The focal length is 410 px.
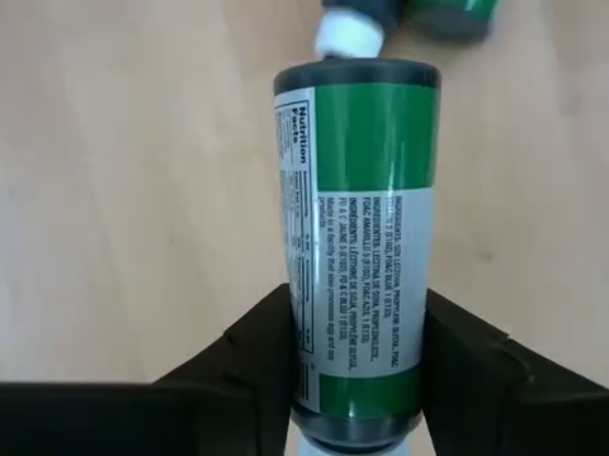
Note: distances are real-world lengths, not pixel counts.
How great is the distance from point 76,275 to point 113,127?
0.269ft

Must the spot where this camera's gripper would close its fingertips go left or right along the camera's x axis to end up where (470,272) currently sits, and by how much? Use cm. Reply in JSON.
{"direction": "right", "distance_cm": 6.4}

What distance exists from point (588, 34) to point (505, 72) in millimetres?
37

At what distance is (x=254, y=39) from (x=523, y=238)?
0.517 feet

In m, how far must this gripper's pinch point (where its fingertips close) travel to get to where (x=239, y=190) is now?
0.113

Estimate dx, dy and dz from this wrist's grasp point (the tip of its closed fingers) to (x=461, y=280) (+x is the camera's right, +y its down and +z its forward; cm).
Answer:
(6.1, 0.4, 8.0)

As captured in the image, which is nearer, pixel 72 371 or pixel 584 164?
pixel 584 164

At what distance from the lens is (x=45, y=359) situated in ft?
0.752

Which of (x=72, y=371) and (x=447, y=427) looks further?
(x=72, y=371)

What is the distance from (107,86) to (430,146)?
195mm

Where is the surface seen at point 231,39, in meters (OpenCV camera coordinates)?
(-0.036, -0.092, 0.201)

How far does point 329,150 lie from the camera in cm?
7.2

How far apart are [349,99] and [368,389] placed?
2.12 inches

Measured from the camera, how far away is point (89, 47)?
21.4 centimetres

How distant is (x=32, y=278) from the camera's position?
0.228 m

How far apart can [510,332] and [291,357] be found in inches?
5.71

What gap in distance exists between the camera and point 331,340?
0.257ft

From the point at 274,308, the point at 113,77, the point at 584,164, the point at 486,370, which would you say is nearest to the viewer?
the point at 486,370

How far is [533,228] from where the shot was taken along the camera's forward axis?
0.599 ft

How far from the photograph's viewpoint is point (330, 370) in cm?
7.9

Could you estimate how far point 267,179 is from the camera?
0.664ft

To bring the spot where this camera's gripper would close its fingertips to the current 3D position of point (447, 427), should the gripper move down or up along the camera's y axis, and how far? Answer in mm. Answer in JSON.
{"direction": "down", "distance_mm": 18}

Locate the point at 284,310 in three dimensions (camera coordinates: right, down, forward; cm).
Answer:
(-0.4, 1.7, 8.6)

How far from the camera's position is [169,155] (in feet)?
0.689

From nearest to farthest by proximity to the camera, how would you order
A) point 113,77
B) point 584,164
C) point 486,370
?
point 486,370, point 584,164, point 113,77

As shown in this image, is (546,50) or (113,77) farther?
(113,77)

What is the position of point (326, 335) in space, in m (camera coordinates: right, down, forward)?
(0.004, 0.021, 0.078)
